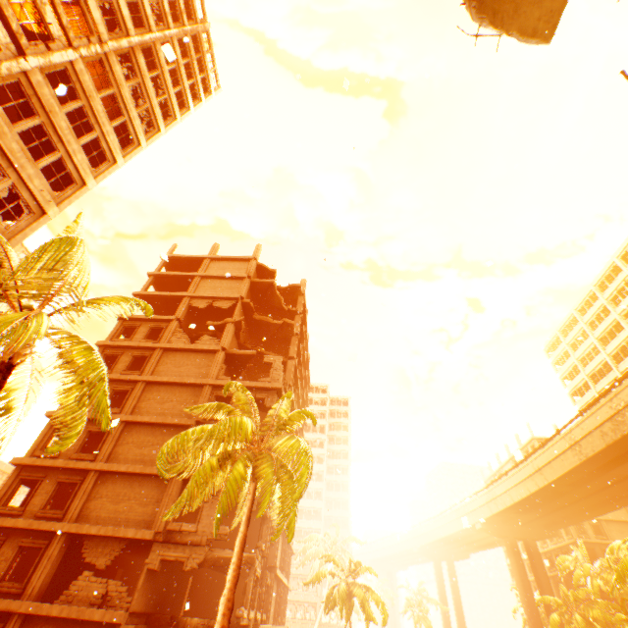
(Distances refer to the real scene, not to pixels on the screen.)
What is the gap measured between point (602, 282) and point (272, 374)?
52173mm

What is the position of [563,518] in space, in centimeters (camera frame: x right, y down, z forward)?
(3425, 2806, 4306)

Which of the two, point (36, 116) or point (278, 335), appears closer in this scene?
point (36, 116)

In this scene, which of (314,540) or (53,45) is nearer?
(53,45)

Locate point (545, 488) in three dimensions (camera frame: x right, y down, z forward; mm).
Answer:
(25620, 19310, 34812)

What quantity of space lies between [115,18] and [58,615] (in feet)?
100

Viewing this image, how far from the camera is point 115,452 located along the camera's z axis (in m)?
19.8

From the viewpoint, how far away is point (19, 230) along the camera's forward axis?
12.7 m

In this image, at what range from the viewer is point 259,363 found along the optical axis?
31.1 metres

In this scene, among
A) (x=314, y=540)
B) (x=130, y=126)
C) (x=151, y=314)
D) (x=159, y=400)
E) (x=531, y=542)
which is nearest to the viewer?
(x=151, y=314)

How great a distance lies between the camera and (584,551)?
42219mm

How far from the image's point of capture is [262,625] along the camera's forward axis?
61.1 ft

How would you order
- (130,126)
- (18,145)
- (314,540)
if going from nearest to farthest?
(18,145) → (130,126) → (314,540)

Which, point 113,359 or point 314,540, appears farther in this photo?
point 314,540

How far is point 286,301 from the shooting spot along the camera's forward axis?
124ft

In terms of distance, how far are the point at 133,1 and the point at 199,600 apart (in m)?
39.5

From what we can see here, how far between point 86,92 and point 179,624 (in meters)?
26.2

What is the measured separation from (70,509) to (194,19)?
37260mm

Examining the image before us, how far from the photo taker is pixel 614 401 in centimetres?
2575

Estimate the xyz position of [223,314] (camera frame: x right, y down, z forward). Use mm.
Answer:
(-8993, 49, 31109)

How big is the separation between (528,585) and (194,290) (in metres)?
56.5

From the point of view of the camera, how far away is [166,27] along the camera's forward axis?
22.5 metres

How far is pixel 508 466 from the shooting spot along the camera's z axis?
6525 cm
